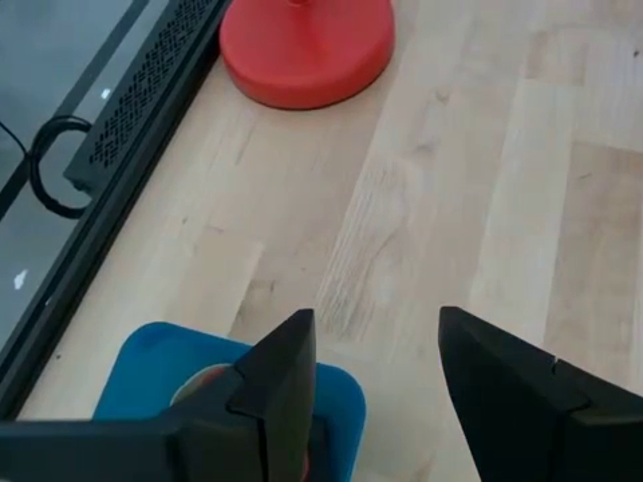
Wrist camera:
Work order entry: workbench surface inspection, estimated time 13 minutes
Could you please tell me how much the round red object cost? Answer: I'm afraid the photo can't tell me its price.
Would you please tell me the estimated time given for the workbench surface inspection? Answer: The estimated time is 13 minutes.
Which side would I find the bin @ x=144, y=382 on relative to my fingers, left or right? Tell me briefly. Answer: Pretty sure it's left.
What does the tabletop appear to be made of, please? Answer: Light-coloured wood
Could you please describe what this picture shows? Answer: A black two-fingered gripper is above a light wooden surface, with a blue tray-like object partly behind one finger, a round red object at the top, and a dark frame with a perforated grey part and a black cable on the left.
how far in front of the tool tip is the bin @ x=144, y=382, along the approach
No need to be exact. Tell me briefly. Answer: 9 cm forward.
